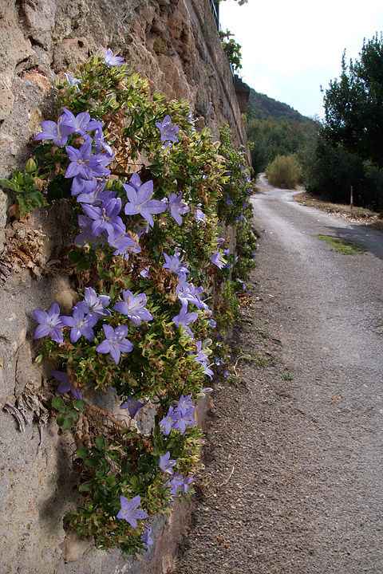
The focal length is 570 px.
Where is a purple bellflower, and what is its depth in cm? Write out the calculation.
Position in the image: (142, 199)
Endpoints: (130, 178), (153, 224)
Apparent size = √((153 - 130)² + (224 - 178)²) = 51 px
True size ≈ 4.3 cm
Distance = focal length × true size / apparent size = 570 × 4.3 / 51 = 48.1 cm
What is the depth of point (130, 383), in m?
0.485
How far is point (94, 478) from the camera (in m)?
0.485
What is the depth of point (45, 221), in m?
0.483
